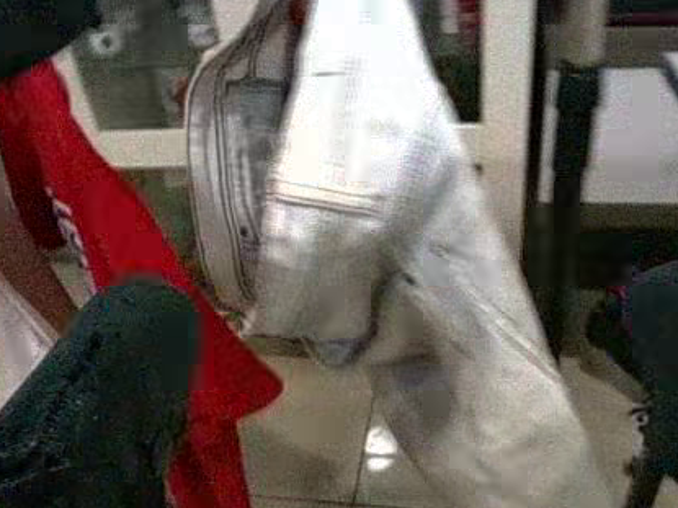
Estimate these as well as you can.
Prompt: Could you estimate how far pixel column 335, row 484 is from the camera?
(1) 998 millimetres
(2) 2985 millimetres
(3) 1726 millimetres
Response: (1)

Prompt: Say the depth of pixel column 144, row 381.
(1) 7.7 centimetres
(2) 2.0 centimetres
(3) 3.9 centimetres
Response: (1)

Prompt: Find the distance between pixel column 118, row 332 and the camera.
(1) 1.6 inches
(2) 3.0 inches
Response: (2)

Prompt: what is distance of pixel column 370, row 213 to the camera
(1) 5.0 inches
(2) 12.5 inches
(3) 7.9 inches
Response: (2)

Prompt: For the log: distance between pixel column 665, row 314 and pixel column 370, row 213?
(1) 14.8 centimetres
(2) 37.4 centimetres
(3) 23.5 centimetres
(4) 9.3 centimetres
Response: (3)

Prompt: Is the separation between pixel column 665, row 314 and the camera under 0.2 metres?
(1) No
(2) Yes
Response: (2)

